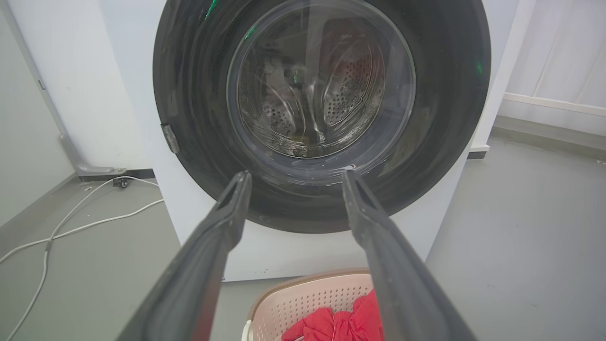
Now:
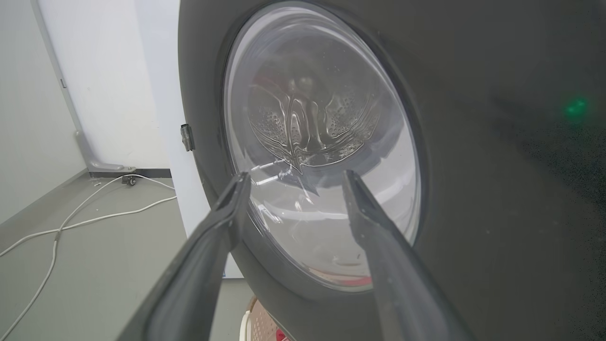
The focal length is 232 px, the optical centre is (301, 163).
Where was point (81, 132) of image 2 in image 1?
[65, 135]
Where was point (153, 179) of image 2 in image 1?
[145, 180]
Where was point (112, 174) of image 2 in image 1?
[102, 177]
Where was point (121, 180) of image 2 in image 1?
[112, 183]
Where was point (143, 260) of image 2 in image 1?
[138, 266]
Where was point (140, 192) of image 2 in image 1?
[133, 195]
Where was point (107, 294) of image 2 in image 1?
[101, 305]
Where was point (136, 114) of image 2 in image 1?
[122, 113]
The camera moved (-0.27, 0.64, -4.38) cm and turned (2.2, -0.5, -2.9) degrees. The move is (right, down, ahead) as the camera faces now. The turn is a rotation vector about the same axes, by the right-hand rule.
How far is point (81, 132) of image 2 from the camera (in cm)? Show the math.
Match in image 1: (65, 135)
Lens distortion: too large to triangulate
Depth ≈ 101.1 cm
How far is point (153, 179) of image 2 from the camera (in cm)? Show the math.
Match in image 1: (145, 180)
Lens distortion: small
Corrected for the turn = (145, 180) rotated by (-2.2, 0.5, 2.9) degrees = (147, 181)
Shift in x = 147 - 153 = -6 px, too small to triangulate
Depth ≈ 115.2 cm
